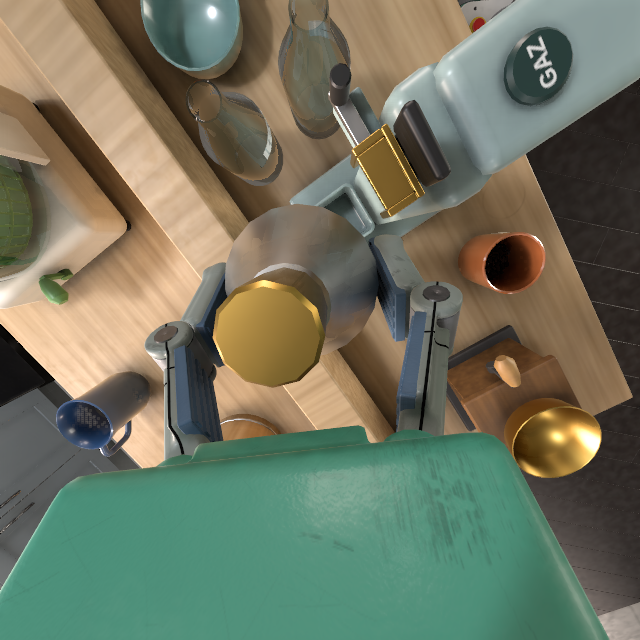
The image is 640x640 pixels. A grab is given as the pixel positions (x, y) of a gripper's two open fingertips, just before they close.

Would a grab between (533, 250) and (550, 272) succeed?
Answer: No

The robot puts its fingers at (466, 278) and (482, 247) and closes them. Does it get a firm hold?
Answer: No

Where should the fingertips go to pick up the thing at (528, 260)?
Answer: [[481, 291], [492, 230]]

